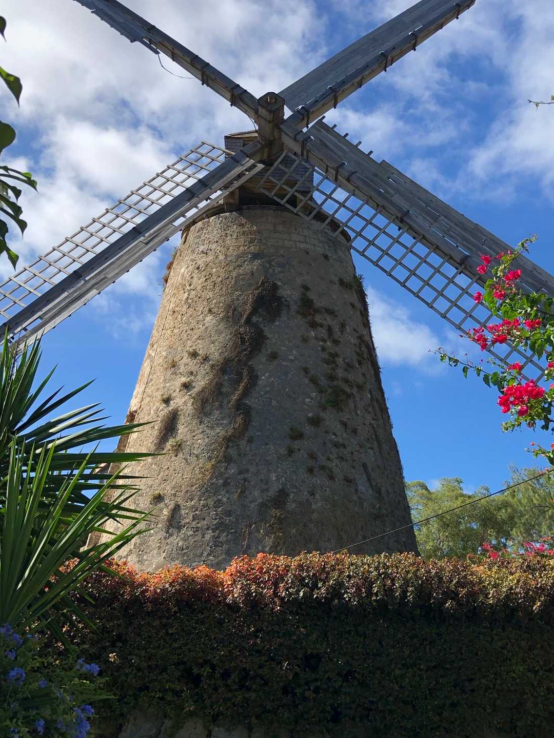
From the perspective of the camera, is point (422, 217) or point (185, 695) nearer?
point (185, 695)

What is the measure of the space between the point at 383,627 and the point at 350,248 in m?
7.01

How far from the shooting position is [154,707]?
696 centimetres

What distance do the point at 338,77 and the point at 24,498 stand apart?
9.86 m

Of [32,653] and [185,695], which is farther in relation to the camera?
[185,695]

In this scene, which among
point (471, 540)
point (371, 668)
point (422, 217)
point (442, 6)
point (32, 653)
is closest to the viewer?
point (32, 653)

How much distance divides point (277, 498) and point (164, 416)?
2.23 metres

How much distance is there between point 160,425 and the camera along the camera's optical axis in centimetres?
1042

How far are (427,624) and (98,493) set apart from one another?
14.5ft

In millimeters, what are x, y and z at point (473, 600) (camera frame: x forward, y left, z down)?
(7045, -1960, 2298)

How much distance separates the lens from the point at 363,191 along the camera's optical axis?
10.5 m

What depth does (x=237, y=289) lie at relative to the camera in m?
11.0

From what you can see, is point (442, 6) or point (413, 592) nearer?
point (413, 592)

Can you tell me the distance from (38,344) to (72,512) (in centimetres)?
155

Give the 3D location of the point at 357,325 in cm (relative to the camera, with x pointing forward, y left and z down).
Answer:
(1166, -135, -73)

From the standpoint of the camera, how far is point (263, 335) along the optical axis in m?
10.6

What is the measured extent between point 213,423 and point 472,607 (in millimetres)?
4374

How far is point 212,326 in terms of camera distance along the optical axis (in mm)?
10781

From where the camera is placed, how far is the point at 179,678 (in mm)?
6964

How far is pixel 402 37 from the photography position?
38.2 ft

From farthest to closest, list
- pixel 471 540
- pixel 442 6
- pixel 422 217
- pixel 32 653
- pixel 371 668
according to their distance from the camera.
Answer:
pixel 471 540
pixel 442 6
pixel 422 217
pixel 371 668
pixel 32 653

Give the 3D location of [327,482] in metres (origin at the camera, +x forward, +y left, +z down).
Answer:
(9.68, -0.70, 1.54)

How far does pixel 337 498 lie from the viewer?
968cm
